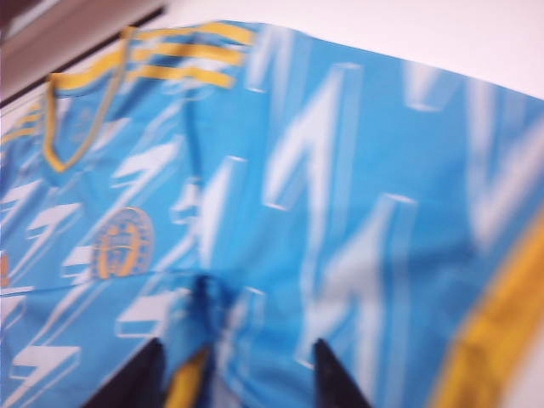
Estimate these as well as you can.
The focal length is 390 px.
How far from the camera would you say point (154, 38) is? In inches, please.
13.7 in, roughly.
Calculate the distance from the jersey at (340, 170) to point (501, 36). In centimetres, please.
Around 10.4 cm, point to point.
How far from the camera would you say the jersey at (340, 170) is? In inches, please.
Estimated at 8.6 in.
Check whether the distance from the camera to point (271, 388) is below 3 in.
No.
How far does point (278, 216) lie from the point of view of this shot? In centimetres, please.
About 23.2 cm from the camera.
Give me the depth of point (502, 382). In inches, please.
Estimated at 6.2 in.
